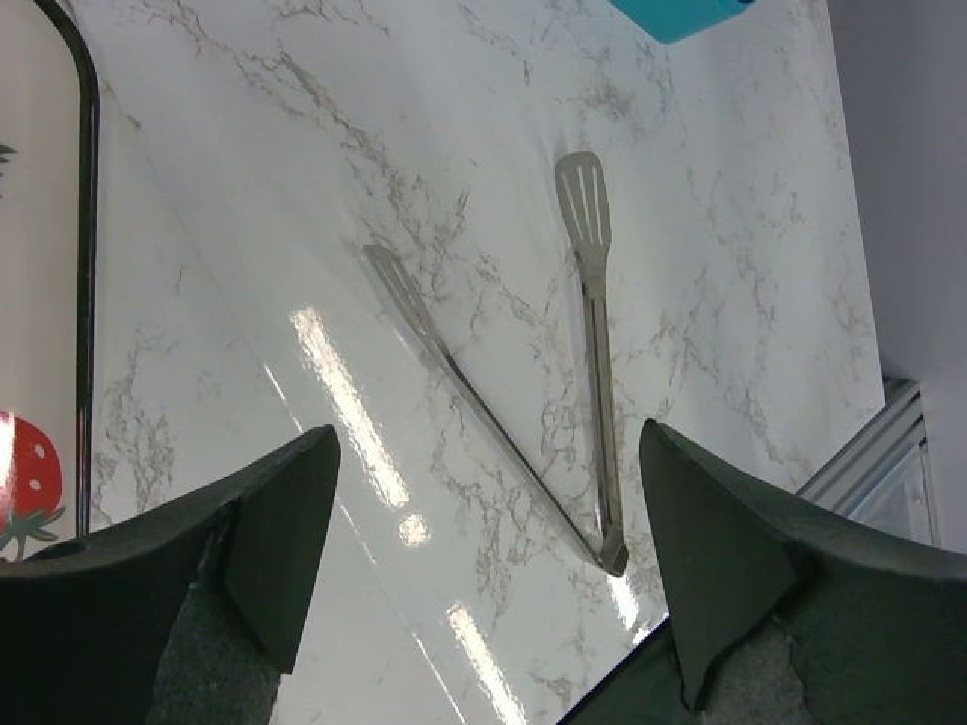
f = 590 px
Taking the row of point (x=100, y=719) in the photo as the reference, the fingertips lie above it.
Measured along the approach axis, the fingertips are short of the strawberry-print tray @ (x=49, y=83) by 0.147 m.
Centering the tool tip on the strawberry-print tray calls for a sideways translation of 0.169 m to the left.
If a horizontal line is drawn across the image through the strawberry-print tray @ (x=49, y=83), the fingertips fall below it.
